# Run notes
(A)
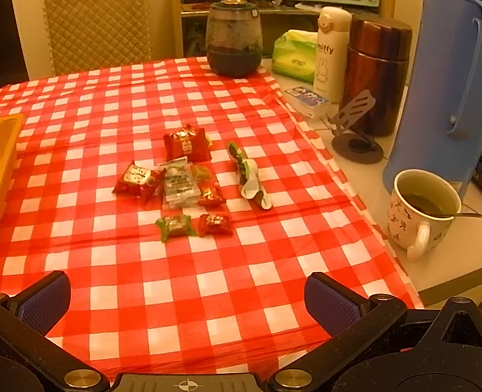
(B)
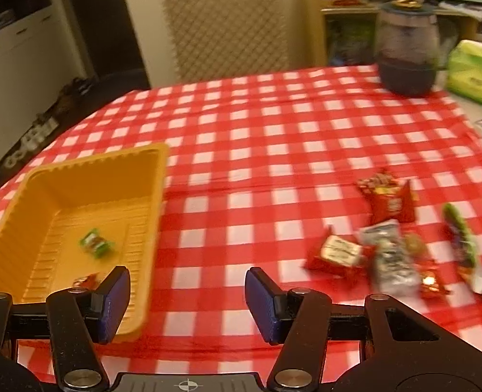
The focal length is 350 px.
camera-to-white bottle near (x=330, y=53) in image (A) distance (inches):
25.2
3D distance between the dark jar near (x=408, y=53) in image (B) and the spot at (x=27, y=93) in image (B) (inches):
105.6
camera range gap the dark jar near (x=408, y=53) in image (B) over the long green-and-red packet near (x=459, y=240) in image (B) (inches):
9.0
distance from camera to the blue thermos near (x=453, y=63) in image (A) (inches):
13.2
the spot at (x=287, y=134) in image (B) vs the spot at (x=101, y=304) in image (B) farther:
spot at (x=287, y=134) in image (B)
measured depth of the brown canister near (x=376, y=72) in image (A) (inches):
21.4
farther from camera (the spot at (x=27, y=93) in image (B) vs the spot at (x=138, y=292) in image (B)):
spot at (x=27, y=93) in image (B)
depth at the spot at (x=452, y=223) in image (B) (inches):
13.4
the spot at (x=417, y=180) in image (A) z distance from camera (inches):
16.3
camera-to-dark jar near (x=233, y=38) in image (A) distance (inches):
28.4
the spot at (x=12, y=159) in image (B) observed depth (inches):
82.3
